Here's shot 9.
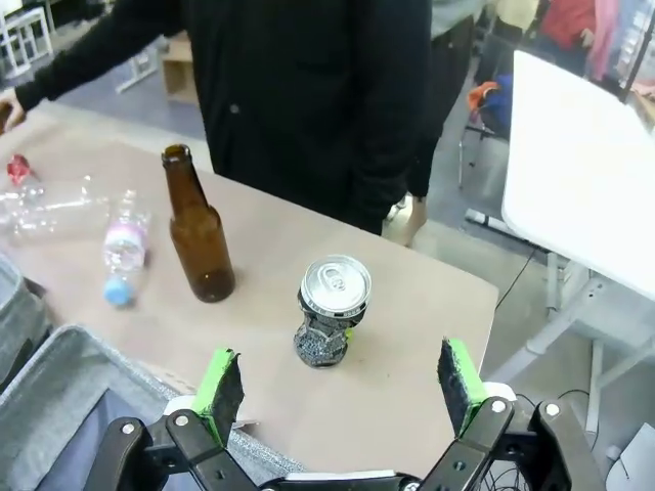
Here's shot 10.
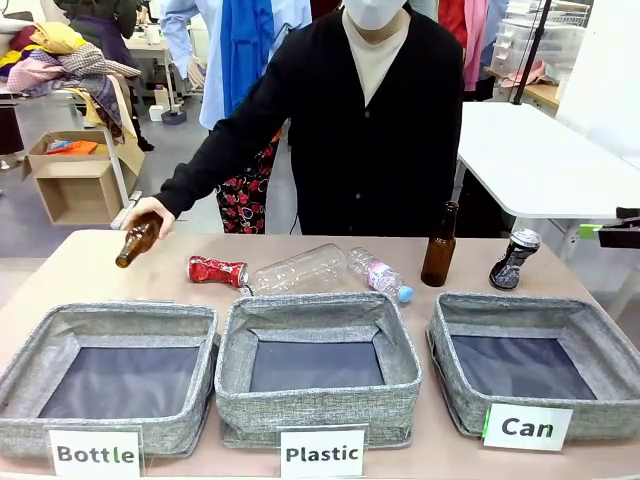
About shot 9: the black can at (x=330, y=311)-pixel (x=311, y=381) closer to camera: The black can at (x=330, y=311)
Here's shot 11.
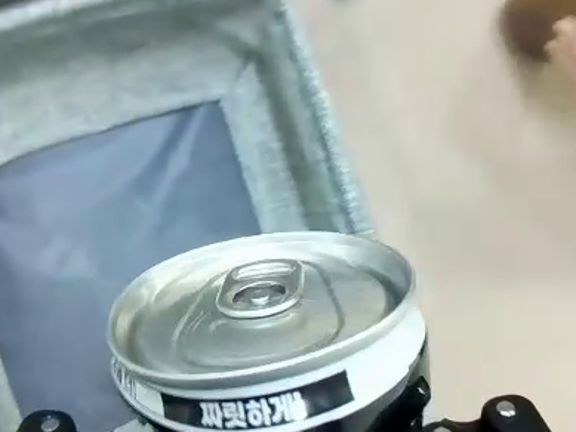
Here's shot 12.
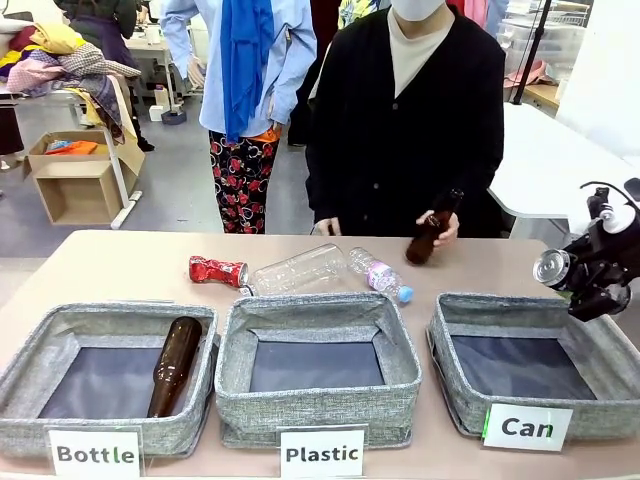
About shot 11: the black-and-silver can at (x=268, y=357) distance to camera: 0.096 meters
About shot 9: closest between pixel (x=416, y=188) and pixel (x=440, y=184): Pixel (x=416, y=188)
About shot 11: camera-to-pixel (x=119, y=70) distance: 0.278 meters
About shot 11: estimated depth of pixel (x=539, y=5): 0.308 meters
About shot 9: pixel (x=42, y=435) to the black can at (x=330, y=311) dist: 0.341 meters
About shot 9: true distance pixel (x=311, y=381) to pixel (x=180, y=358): 0.145 meters
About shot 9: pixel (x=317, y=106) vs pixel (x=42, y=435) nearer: Pixel (x=42, y=435)
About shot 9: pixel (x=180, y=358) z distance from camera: 0.374 meters
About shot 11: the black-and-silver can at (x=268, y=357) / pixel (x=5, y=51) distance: 0.214 meters
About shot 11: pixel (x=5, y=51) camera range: 0.226 meters
